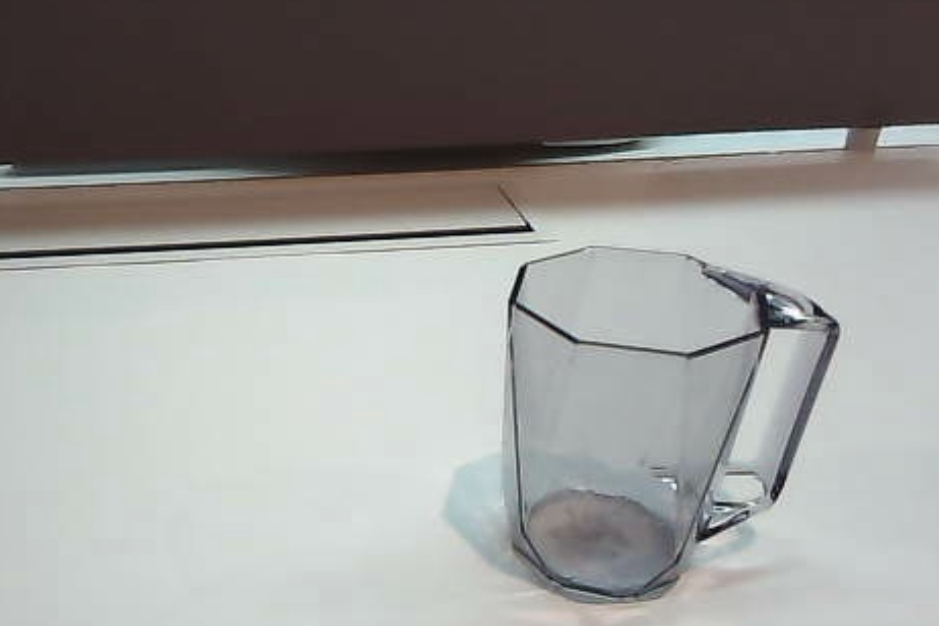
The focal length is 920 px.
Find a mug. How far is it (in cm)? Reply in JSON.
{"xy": [665, 374], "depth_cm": 26.9}
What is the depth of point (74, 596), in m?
0.331
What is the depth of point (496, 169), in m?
0.746
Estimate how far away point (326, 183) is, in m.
0.724
